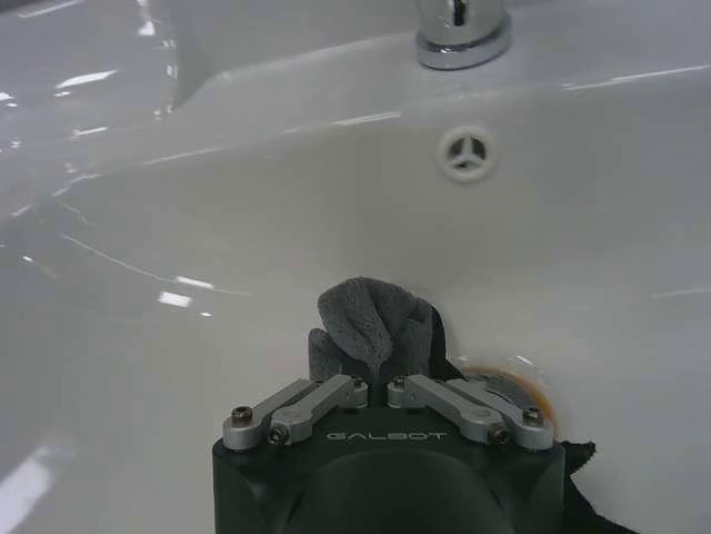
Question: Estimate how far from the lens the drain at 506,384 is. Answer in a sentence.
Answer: Looking through the camera, the drain at 506,384 is about 23.4 centimetres away.

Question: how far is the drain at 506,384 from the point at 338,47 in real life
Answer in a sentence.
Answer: A straight line from the point at 338,47 to the drain at 506,384 would be 22.8 centimetres long.

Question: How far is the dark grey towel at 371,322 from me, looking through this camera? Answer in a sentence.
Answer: In this image, the depth of the dark grey towel at 371,322 is roughly 20.9 centimetres.

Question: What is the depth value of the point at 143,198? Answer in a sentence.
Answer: The distance between the lens and the point at 143,198 is 25.8 centimetres.

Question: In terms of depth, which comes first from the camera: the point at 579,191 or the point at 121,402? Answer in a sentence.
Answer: In the comparison between the point at 579,191 and the point at 121,402, the closer to the camera is the point at 579,191.

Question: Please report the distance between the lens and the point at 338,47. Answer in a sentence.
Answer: Seen from the camera, the point at 338,47 lies at a depth of 27.7 centimetres.

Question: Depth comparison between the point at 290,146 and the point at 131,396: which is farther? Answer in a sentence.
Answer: Depth comparison of the point at 290,146 and the point at 131,396: the farther is the point at 131,396.

